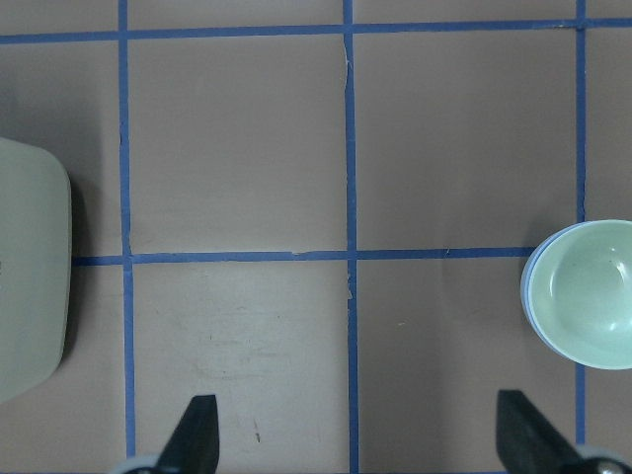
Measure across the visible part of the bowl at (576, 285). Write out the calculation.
Physical span ≈ 12.8 cm
Edges: (576, 224), (576, 361)
Span in pixels = 361 - 224 = 137 px
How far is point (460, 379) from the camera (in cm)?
48.7
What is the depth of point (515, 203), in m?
0.483
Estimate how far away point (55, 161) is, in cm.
46.6
